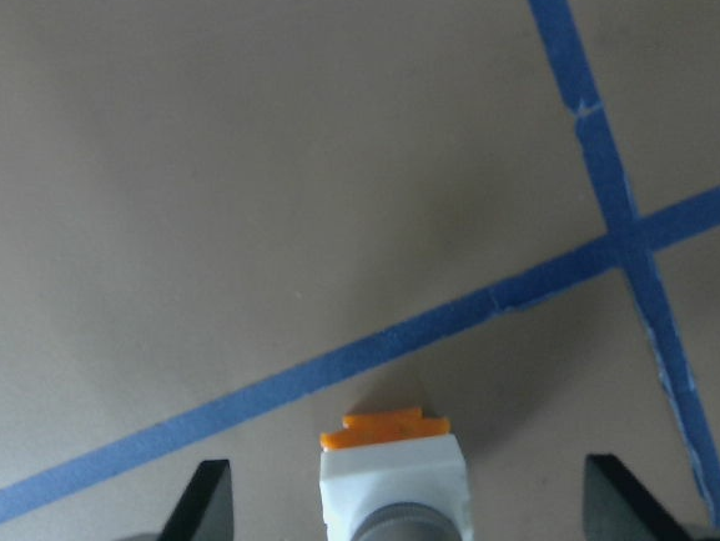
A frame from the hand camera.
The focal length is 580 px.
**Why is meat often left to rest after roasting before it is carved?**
Resting helps the meat hold on to more of its juices when it is cut.

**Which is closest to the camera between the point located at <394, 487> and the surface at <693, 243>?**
the point located at <394, 487>

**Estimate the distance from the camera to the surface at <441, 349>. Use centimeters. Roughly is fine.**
around 17 cm

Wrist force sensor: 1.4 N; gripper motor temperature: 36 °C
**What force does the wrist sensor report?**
1.4 N

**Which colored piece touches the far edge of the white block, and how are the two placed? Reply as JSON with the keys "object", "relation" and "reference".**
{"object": "orange piece", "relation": "next to", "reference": "white block"}

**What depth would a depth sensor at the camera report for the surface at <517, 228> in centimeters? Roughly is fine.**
around 17 cm

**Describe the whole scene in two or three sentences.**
The camera looks down at a plain grayish-brown surface marked with strips of blue tape. Near the bottom are a white block and an orange piece, with a rounded gray shape in front of the white block. Dark gripper fingers show at the lower left and lower right edges.

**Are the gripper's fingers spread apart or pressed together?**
The gripper's fingers are spread apart.

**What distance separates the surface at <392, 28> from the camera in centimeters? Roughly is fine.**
around 15 cm

